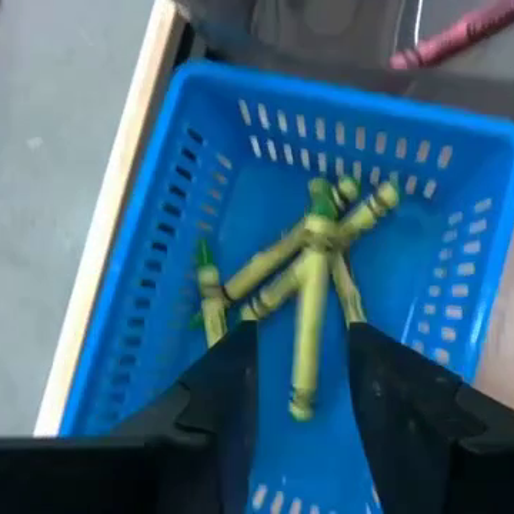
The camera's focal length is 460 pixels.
**Which side of the green crayon located at (209,276) is the midpoint between the green crayon located at (209,276) and the red crayon located at (469,36), left or right?**
right

**Sliding the red crayon located at (469,36) straight sideways in the image until it meets the green crayon located at (209,276), which direction would it travel: left or right?**
left

